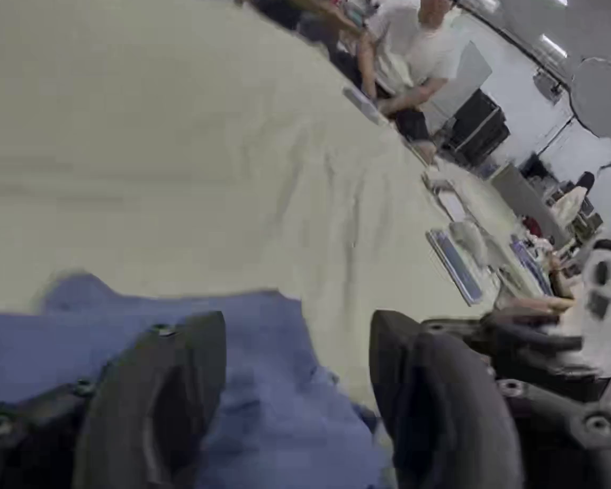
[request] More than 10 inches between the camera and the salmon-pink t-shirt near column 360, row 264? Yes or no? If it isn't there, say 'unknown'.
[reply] unknown
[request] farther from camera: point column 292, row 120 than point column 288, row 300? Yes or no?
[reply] Yes.
